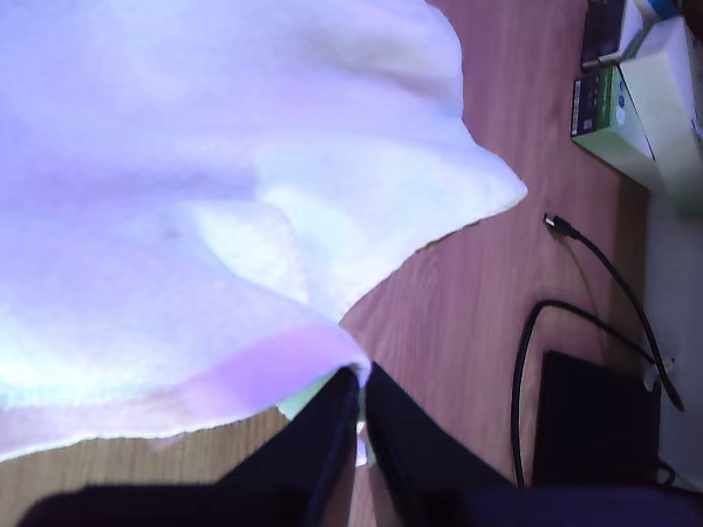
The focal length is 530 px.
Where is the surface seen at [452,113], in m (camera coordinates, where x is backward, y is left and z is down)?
(-0.281, -0.053, -0.079)

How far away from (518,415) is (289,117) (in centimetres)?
22.9

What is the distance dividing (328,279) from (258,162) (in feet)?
0.191

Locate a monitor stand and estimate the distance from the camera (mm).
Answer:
(591,418), 375 mm

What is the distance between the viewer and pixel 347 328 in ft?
0.823

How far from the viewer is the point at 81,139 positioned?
17.1 centimetres

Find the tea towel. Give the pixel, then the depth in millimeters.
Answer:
(182, 159), 187 millimeters

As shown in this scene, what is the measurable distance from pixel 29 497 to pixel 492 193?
22.4 cm

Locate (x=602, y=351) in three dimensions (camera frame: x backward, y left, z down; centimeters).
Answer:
(-40.7, -19.2, 6.8)

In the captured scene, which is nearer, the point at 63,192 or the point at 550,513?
the point at 550,513

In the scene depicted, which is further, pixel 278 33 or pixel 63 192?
pixel 278 33

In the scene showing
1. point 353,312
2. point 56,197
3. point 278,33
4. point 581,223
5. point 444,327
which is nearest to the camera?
point 56,197

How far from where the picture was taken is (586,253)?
40.1 cm

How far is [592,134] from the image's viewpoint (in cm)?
38.4

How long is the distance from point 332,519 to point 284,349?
48 mm

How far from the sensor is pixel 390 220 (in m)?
0.245

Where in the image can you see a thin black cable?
(620, 281)

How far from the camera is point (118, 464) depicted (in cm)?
18.3

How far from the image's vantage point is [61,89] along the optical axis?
0.560ft

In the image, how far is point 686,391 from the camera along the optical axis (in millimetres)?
425

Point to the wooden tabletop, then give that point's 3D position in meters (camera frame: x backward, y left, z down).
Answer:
[485,313], at (-0.318, -0.081, 0.030)
